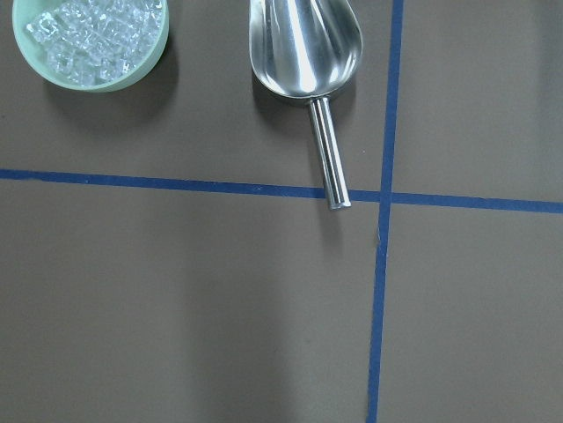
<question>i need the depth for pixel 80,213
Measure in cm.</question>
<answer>39.6 cm</answer>
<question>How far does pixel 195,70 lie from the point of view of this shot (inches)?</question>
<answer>15.4 in</answer>
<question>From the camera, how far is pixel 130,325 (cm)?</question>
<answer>39.0 cm</answer>
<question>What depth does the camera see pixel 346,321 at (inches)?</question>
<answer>14.8 in</answer>
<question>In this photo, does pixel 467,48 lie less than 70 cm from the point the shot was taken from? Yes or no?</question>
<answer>Yes</answer>
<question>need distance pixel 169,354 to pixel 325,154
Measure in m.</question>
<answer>0.238 m</answer>
